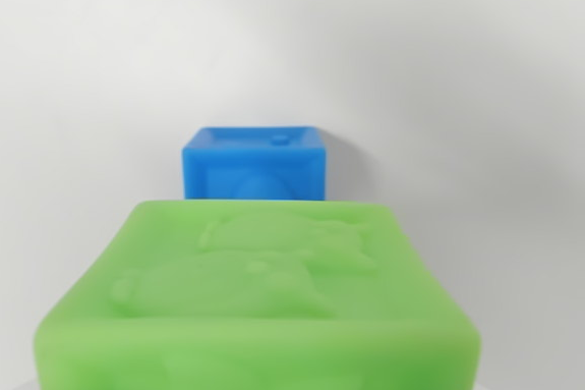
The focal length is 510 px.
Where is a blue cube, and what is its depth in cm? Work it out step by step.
Location: (231, 163)
Endpoints: (183, 163), (325, 163)
Size in the image = 325 − 183 = 142 px
Physical size ≈ 5.3 cm
Depth = focal length × physical size ÷ size in the image = 510 × 5.3 ÷ 142 = 19.0 cm
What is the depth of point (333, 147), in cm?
24.2
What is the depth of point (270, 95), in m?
0.23
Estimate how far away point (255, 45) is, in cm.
22.9
